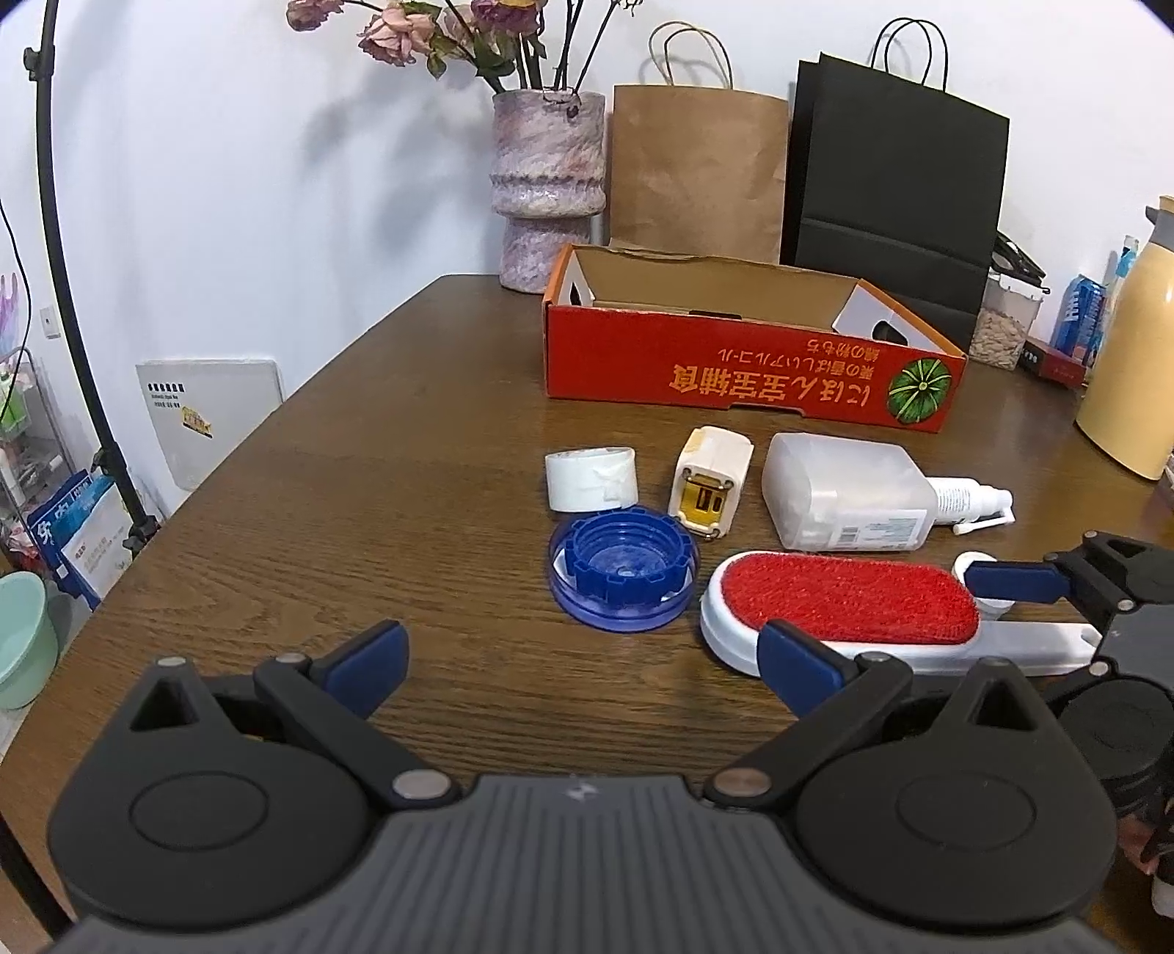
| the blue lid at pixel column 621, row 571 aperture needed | 6.2 centimetres |
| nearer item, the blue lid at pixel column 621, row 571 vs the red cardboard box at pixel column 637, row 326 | the blue lid |
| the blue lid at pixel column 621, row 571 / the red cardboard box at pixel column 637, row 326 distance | 18.7 centimetres |
